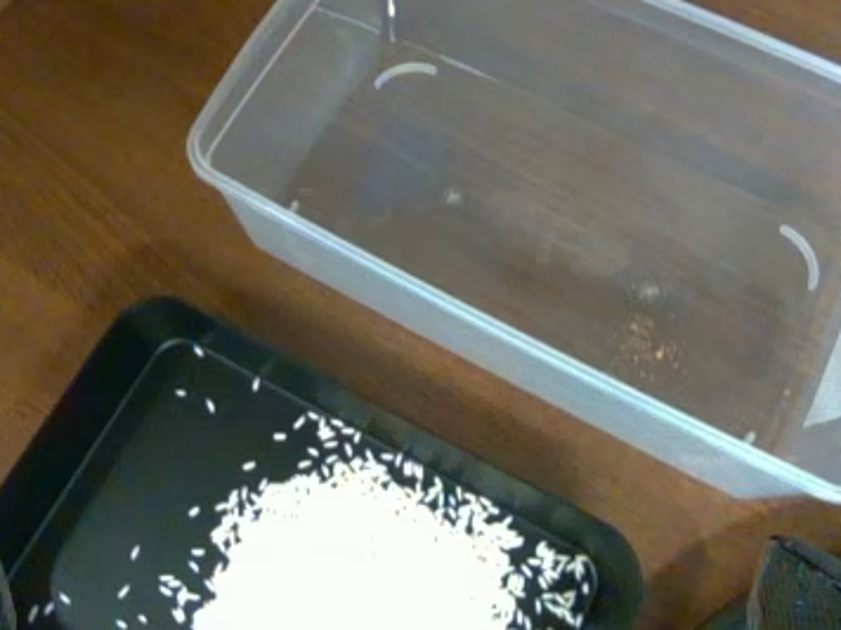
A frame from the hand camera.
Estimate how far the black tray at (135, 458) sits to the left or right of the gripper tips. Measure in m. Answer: Should be 0.127 m left.
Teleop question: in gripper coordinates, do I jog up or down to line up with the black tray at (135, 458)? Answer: It's down.
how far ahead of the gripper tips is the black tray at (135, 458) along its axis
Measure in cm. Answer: Roughly 24.4 cm.
